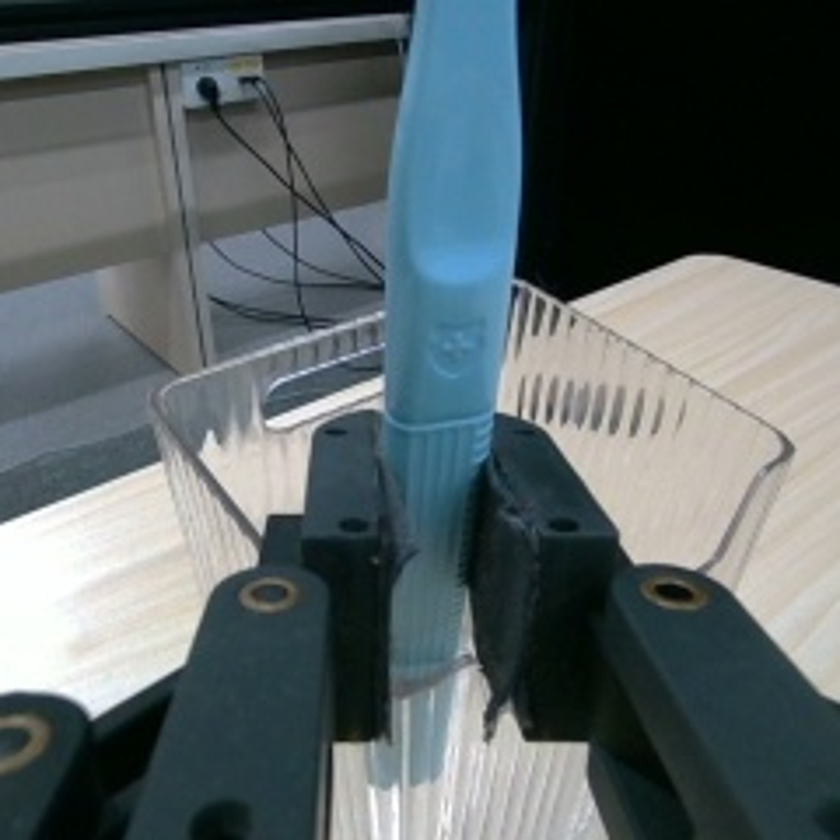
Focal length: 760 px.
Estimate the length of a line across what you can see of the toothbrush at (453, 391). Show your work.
True size ≈ 1.3 cm
Edges: (387, 389), (495, 393)
Apparent size = √((495 - 387)² + (393 - 389)²) = 108 px
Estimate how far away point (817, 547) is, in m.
0.285
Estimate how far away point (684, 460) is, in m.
0.177
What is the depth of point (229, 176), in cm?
153.9
